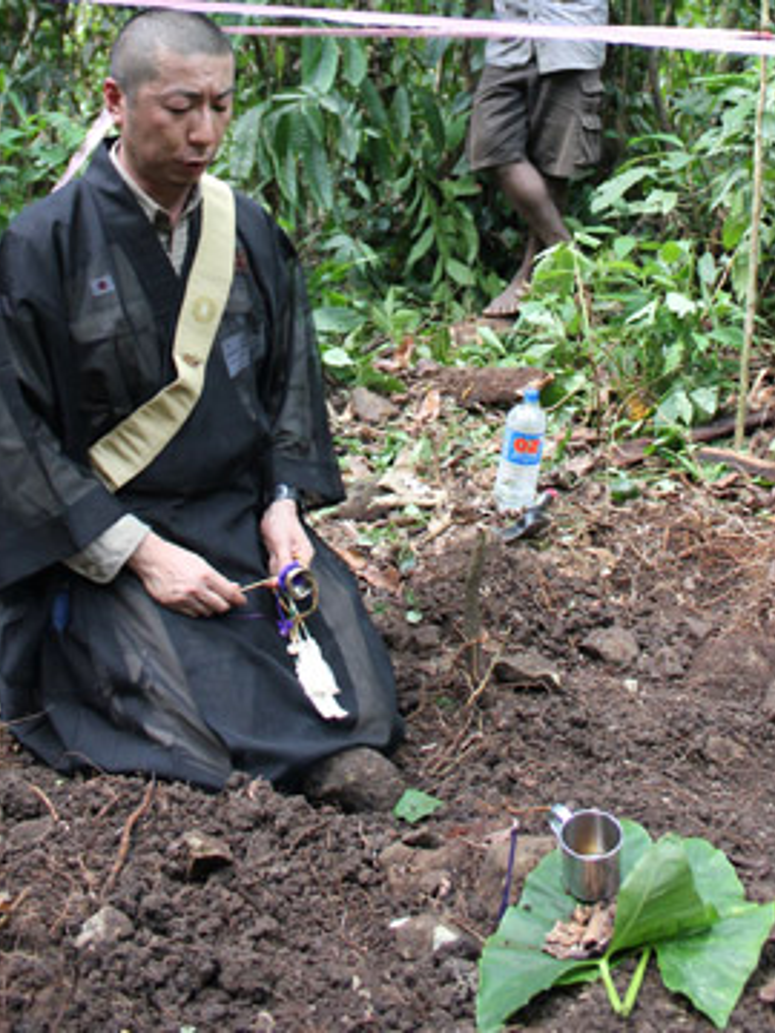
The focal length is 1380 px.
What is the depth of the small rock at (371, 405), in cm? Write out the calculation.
Edges: (351, 390), (398, 414)
True span ≈ 18.8 cm
Span in the image = sqrt((398 - 351)^2 + (414 - 390)^2) = 53 px
Distance = focal length * true span / span in the image = 1380 * 18.8 / 53 = 489.5 cm
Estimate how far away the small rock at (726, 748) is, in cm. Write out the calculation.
Edges: (700, 750), (745, 750)
True span ≈ 9.5 cm
Span in the image = 745 - 700 = 45 px
Distance = focal length * true span / span in the image = 1380 * 9.5 / 45 = 291.3 cm
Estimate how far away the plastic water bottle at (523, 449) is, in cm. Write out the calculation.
Edges: (530, 384), (514, 514)
True span ≈ 39.5 cm
Span in the image = sqrt((530 - 514)^2 + (514 - 384)^2) = 131 px
Distance = focal length * true span / span in the image = 1380 * 39.5 / 131 = 416.1 cm
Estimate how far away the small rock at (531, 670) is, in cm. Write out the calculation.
Edges: (491, 669), (560, 674)
True span ≈ 16.1 cm
Span in the image = sqrt((560 - 491)^2 + (674 - 669)^2) = 69 px
Distance = focal length * true span / span in the image = 1380 * 16.1 / 69 = 322.0 cm
